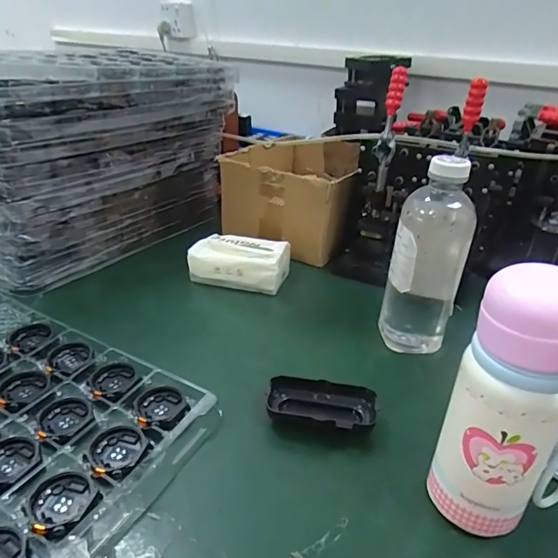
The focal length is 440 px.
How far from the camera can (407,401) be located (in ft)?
1.561

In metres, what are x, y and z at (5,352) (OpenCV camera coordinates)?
(-0.312, 0.083, 0.499)

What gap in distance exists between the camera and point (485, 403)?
0.983 feet

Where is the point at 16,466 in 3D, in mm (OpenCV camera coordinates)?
(-228, 163, 381)

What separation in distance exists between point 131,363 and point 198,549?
218 millimetres

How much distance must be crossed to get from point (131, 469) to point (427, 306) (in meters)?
0.401

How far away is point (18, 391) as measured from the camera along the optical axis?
455 mm

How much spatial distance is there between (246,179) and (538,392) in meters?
0.556

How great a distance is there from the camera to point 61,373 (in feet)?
1.532

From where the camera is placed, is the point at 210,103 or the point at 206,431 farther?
the point at 210,103

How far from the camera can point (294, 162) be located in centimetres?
91.9

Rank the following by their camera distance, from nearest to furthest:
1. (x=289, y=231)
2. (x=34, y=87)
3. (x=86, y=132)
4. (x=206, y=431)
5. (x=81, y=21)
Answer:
(x=206, y=431), (x=34, y=87), (x=86, y=132), (x=289, y=231), (x=81, y=21)

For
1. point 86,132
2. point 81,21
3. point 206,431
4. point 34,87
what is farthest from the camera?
point 81,21

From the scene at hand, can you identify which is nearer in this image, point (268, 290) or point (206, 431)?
point (206, 431)

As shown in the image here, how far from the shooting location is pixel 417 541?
0.347 meters

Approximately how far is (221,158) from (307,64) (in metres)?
0.479

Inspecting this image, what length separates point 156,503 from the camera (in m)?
0.361

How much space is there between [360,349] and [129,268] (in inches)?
15.94

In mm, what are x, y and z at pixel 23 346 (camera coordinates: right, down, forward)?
(-297, 78, 510)

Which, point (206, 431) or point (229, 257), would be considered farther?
point (229, 257)

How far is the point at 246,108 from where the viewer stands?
1.215 meters

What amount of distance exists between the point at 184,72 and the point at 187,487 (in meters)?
0.635

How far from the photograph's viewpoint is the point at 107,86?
2.056 feet
